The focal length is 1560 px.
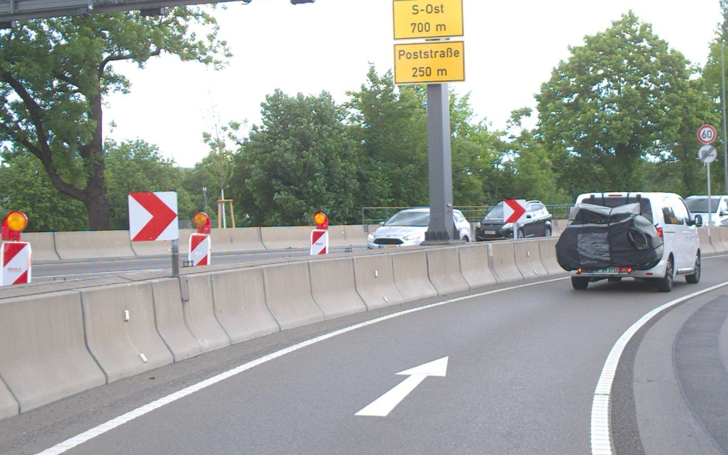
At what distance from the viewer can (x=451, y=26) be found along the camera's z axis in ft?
97.7

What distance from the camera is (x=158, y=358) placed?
1448 cm

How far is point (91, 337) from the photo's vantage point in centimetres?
1324

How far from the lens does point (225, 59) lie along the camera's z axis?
51.6 metres

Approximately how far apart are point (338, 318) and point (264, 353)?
181 inches

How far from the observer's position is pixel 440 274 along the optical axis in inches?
1061

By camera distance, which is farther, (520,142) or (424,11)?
(520,142)

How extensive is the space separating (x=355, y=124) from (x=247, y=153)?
4.72 m

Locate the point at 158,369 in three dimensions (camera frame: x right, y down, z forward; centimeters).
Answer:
(-190, 131, 1441)

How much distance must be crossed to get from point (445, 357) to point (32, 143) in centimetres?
3641

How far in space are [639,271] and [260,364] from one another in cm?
1313

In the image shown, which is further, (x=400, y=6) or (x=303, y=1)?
(x=303, y=1)

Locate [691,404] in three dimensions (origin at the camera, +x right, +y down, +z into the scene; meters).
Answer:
(2.75, 1.47, 13.12)

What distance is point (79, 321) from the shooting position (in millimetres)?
13005

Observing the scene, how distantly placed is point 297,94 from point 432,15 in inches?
1389

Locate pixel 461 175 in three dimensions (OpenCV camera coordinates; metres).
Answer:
(4.34, -2.27, 69.24)

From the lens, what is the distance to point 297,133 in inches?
2526

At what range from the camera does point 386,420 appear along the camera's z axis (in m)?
11.7

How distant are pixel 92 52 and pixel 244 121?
2183 centimetres

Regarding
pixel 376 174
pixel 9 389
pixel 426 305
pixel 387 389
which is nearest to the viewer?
pixel 9 389

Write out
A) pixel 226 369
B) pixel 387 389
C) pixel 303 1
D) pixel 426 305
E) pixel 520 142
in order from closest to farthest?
pixel 387 389
pixel 226 369
pixel 426 305
pixel 303 1
pixel 520 142

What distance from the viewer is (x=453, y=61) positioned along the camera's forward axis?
29.8 metres

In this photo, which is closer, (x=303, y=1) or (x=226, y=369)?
(x=226, y=369)
